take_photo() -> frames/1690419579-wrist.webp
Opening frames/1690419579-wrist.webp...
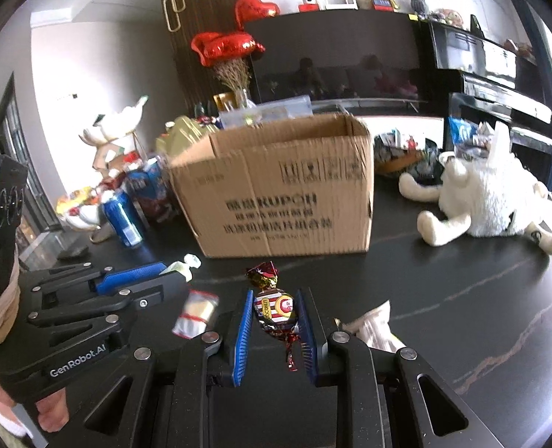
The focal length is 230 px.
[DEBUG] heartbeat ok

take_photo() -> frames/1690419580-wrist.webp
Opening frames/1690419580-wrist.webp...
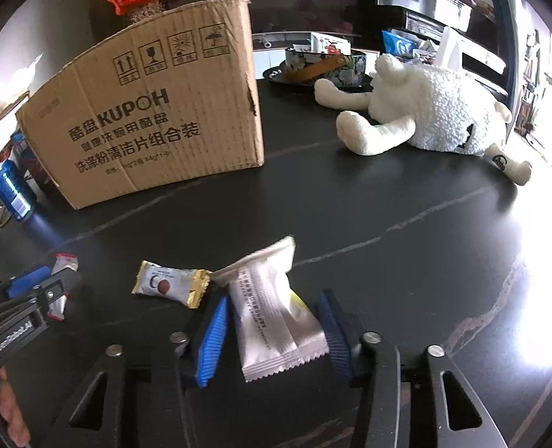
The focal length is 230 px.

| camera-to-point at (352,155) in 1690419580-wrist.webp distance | 21.4 cm |
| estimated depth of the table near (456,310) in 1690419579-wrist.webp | 17.6 cm |
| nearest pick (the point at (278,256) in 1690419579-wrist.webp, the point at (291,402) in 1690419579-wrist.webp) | The point at (291,402) in 1690419579-wrist.webp |
